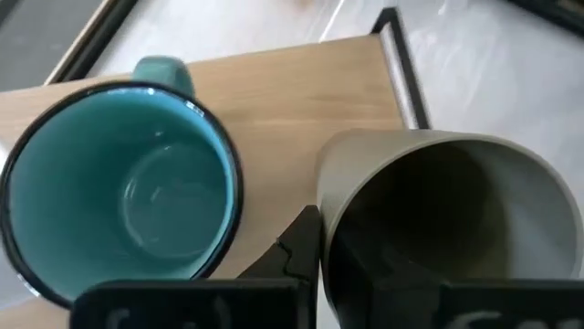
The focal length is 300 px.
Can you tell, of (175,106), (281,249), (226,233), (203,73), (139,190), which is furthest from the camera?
(203,73)

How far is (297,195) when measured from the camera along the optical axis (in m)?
0.242

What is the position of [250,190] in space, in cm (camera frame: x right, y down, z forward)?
(-3.6, 1.8, 24.0)

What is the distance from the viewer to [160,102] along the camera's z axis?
15.9 centimetres

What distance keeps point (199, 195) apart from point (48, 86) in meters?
0.158

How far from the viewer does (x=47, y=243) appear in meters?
0.143

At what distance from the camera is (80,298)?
0.035 metres

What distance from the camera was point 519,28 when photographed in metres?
0.457

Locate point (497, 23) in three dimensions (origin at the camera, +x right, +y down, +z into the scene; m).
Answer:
(0.317, -0.225, 0.456)

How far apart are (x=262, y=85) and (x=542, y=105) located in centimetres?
44.0

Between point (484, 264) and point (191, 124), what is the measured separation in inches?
6.47

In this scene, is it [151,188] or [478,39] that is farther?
[478,39]

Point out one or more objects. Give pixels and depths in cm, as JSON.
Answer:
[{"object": "teal mug", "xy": [119, 191], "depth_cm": 20.8}]

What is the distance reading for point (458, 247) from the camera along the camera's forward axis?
0.128 m

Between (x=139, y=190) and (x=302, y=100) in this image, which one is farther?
(x=302, y=100)

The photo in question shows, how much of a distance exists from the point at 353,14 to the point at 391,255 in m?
0.451

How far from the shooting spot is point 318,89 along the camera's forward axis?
0.851 feet

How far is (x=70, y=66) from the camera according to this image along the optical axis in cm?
38.4
